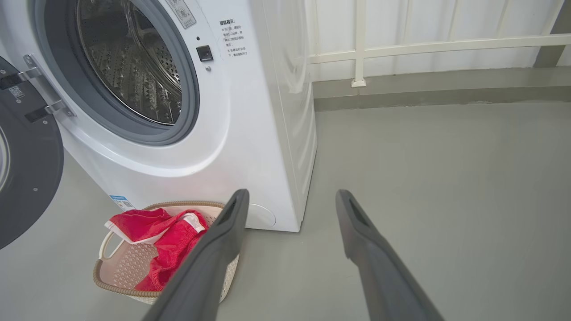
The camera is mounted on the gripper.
Input: Distance of the low kerb at x=424, y=91 from camera < 600 millimetres?
Output: no
Input: Distance of the white washing machine at x=250, y=125 from camera < 700 millimetres?
Output: yes
Input: Distance of the white railing at x=424, y=45 from camera < 360 millimetres?
Output: no
Input: Distance of the cream basket at x=120, y=268 from camera < 930 millimetres?
Output: yes
